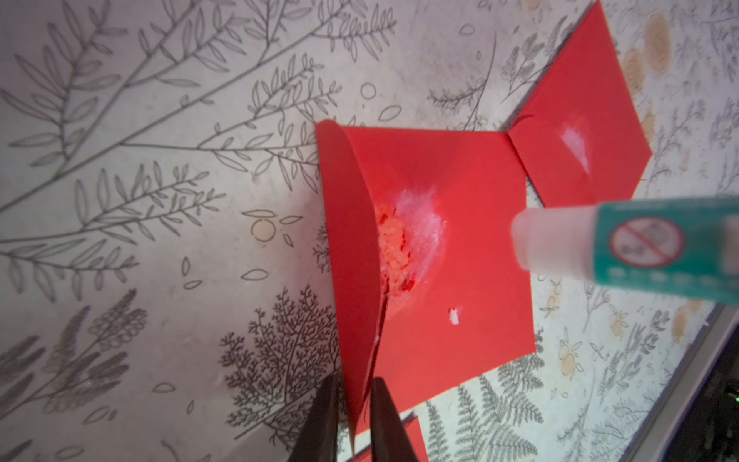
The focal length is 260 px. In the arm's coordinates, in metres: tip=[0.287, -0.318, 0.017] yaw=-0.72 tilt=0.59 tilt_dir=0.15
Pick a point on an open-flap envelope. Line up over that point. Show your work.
Open-flap envelope: pixel (424, 193)
Spot straight below the gripper: (360, 386)
Error right in the picture ≈ 0.030 m
Error up in the picture ≈ 0.067 m
Picture right, in the arm's axes = (cos(yaw), sin(yaw)) = (cos(-0.72), sin(-0.72)) = (0.752, -0.659)
Picture up, in the arm's axes = (-sin(yaw), cos(yaw)) = (0.659, 0.752)
Move = error right * picture right + error up * picture up = 0.030 * (0.752, -0.659) + 0.067 * (0.659, 0.752) = (0.067, 0.031) m
Target = tip + move = (0.287, -0.318) + (0.067, 0.031) = (0.354, -0.287) m
Length of the move = sqrt(0.067^2 + 0.031^2) = 0.074 m
Lined up before moving (within 0.02 m)? 0.074 >= 0.02, so no
